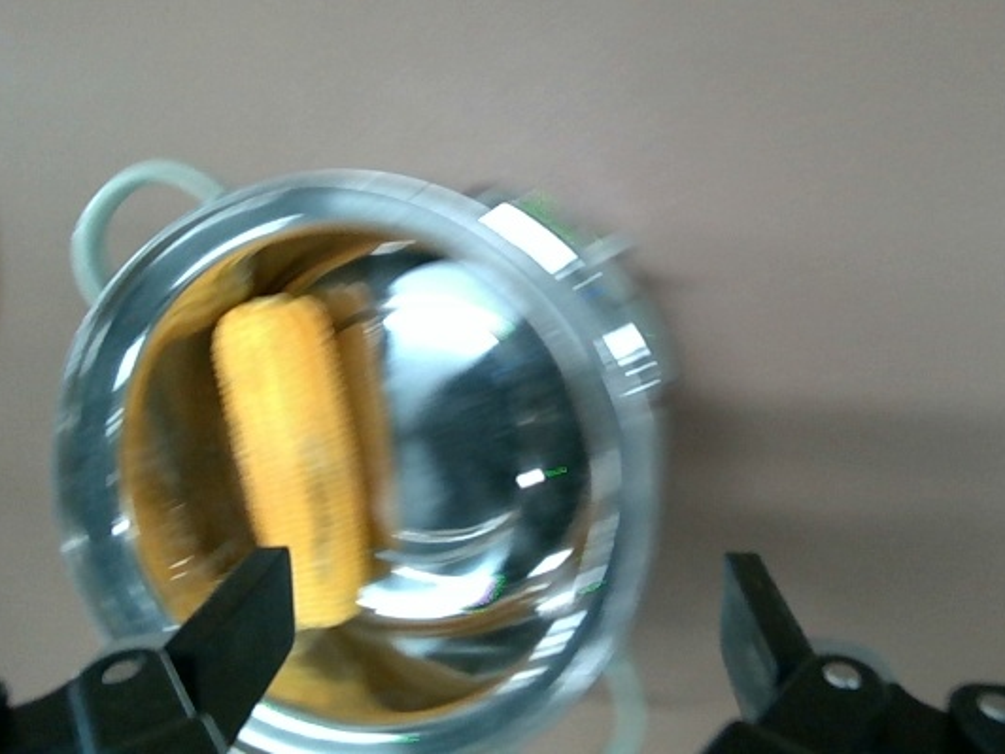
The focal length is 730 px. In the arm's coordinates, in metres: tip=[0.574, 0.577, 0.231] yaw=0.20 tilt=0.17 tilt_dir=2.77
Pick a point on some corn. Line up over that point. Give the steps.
Corn: at (278, 371)
Going straight down, the gripper lands at: (600, 404)
Offset right in the picture ≈ -0.128 m
Offset up in the picture ≈ 0.029 m
Picture right, in the arm's axes = (cos(yaw), sin(yaw)) = (cos(0.20), sin(0.20)) = (0.980, 0.199)
Picture up, in the arm's axes = (-sin(yaw), cos(yaw)) = (-0.199, 0.980)
Move = offset right × picture right + offset up × picture up = -0.128 × (0.980, 0.199) + 0.029 × (-0.199, 0.980) = (-0.131, 0.003) m
New position = tip + move = (0.574, 0.577) + (-0.131, 0.003) = (0.443, 0.580) m
Distance to move = √((-0.131)² + 0.003²) = 0.131 m
Lined up to begin with (within 0.02 m)? 0.131 ≥ 0.02, so no
